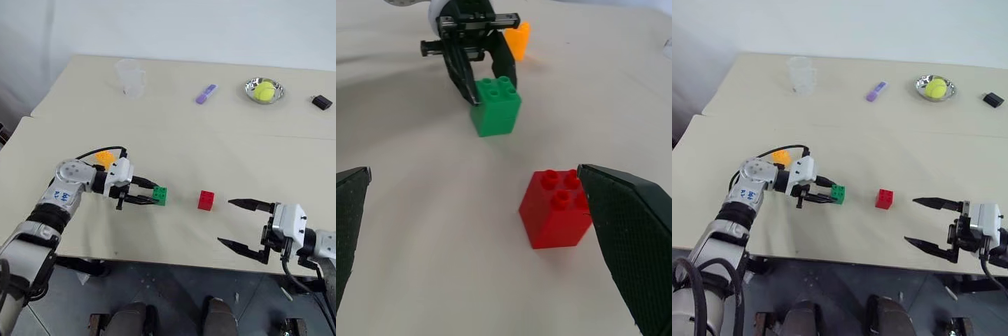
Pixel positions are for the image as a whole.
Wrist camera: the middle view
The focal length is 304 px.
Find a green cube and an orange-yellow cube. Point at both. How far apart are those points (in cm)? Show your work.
Green cube: at (495, 106), depth: about 24.3 cm
Orange-yellow cube: at (519, 40), depth: about 37.4 cm
Difference across the image: about 11.1 cm
Depth difference = 37.4 - 24.3 = 13.1 cm
Straight-line distance = sqrt(difference across the image^2 + depth difference^2) = sqrt(11.1^2 + 13.1^2) = 17.2 cm
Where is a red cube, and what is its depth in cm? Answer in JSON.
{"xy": [555, 206], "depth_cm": 16.4}
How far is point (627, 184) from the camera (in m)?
0.078
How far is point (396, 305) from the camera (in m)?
0.149
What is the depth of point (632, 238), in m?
0.073
